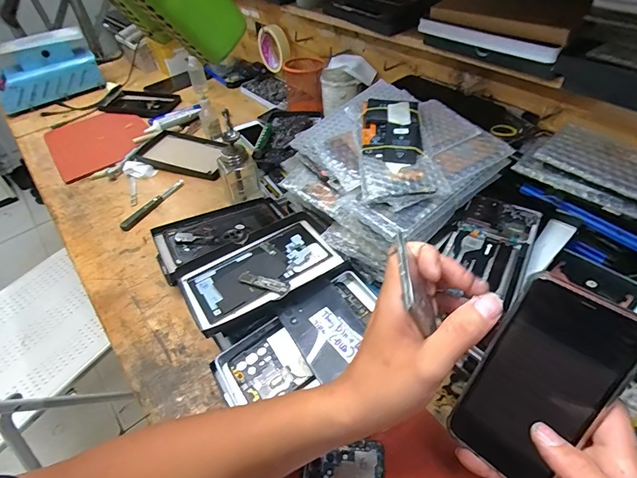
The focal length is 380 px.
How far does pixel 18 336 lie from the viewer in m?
0.774

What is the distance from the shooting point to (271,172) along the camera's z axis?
0.653 m

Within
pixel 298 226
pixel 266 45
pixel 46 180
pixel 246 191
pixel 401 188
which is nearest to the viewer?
pixel 401 188

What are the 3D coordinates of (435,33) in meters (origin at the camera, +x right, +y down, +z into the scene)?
(0.147, -0.259, 0.482)

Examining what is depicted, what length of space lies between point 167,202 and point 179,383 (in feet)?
1.089

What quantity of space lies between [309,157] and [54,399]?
63.4 centimetres

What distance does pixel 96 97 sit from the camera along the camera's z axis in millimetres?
952

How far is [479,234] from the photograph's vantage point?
1.337 feet

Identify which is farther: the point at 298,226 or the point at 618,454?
the point at 298,226

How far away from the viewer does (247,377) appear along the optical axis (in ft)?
1.289

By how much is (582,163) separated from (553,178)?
29mm

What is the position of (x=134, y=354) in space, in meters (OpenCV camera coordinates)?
(-0.213, 0.133, 0.431)

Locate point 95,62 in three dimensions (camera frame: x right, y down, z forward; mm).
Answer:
(-555, -438, 925)

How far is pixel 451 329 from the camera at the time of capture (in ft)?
0.787

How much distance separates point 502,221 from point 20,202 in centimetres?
193.4

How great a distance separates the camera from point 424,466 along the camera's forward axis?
1.106 ft

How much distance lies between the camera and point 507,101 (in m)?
0.519

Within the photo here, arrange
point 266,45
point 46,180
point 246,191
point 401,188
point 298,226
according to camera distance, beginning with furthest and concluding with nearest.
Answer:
point 266,45 > point 46,180 > point 246,191 > point 298,226 > point 401,188

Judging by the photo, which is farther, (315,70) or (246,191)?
(315,70)

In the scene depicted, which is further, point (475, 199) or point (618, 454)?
point (475, 199)

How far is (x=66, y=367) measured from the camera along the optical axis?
0.723m

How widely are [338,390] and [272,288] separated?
17.5cm

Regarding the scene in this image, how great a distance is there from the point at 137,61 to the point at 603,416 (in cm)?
115.6
